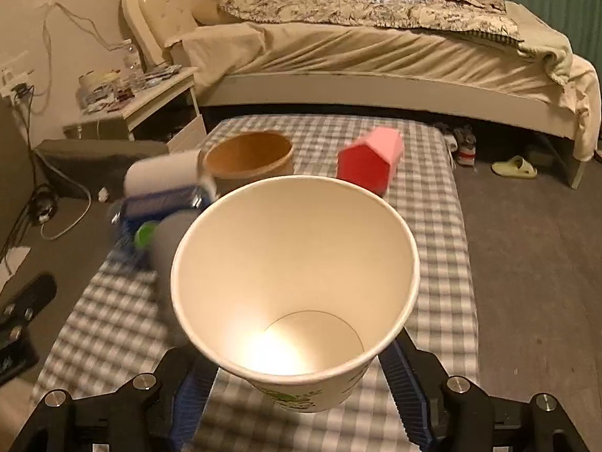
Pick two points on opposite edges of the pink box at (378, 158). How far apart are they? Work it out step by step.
Physical size ≈ 5.9 cm
Edge pixels: (347, 145), (397, 166)
Size in the image = √((397 - 347)² + (166 - 145)²) = 54 px
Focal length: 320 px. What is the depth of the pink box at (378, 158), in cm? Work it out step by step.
Depth = focal length × physical size / size in the image = 320 × 5.9 / 54 = 35.0 cm
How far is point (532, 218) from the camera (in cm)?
101.1
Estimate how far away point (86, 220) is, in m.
0.73
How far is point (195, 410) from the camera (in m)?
0.08
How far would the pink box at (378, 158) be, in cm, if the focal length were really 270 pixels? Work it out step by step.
Depth = focal length × physical size / size in the image = 270 × 5.9 / 54 = 29.5 cm
